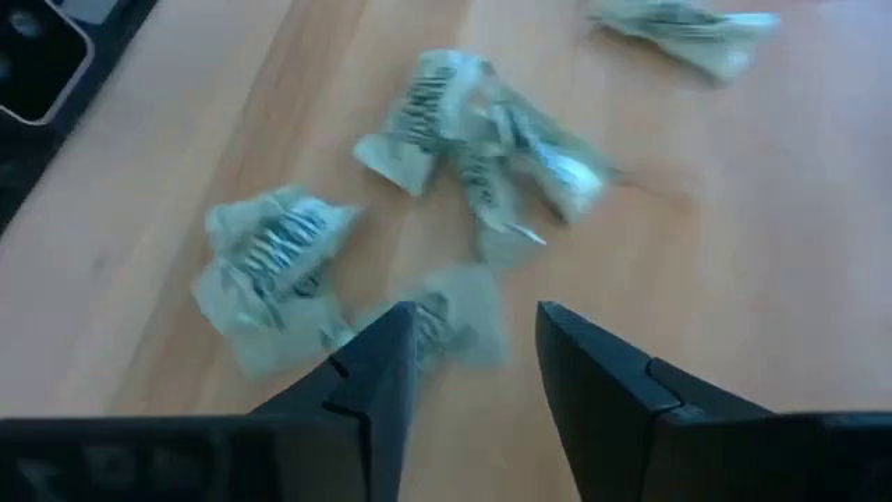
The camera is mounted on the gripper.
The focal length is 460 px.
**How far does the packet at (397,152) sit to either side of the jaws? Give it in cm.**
left 2.6 centimetres

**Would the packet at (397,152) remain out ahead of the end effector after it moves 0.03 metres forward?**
yep

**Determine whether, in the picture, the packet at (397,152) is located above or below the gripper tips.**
above

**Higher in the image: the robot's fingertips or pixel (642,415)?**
the robot's fingertips

